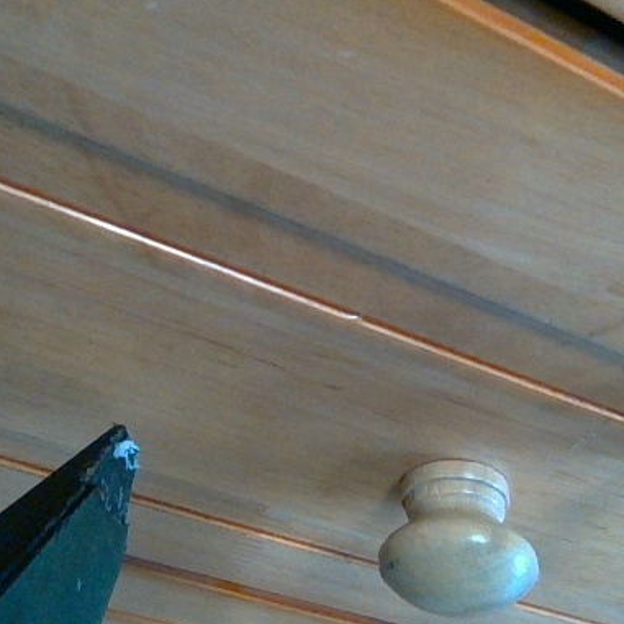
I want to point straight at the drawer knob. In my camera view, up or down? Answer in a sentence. To line up on the drawer knob, the camera view shows the gripper should go down.
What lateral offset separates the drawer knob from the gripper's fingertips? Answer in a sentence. Measured sideways from the fingers, the position of the drawer knob is 11 millimeters to the right.
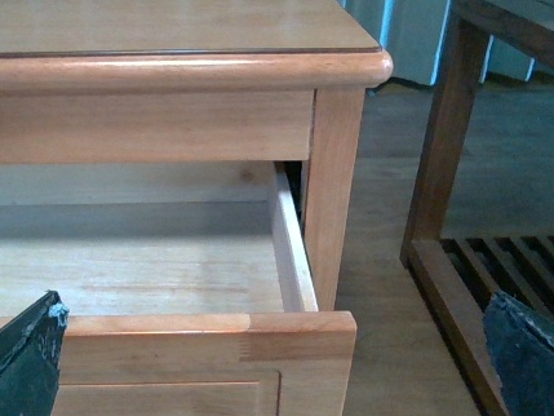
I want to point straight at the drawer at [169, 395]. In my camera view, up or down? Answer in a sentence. To line up on the drawer at [169, 395], the camera view shows the gripper should go down.
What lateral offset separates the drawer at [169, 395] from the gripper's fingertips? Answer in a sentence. Measured sideways from the fingers, the position of the drawer at [169, 395] is 39 millimeters to the left.
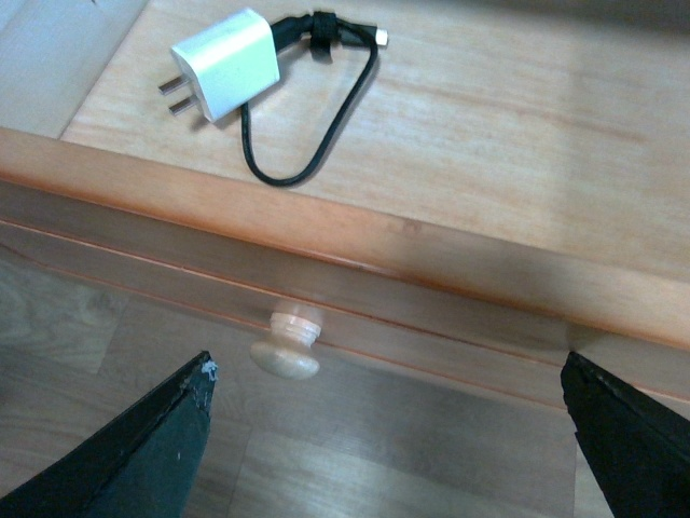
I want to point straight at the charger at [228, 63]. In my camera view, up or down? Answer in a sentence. To line up on the charger at [228, 63], the camera view shows the gripper should go up.
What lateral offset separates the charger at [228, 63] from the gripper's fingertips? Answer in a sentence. Measured sideways from the fingers, the position of the charger at [228, 63] is 65 millimeters to the left.
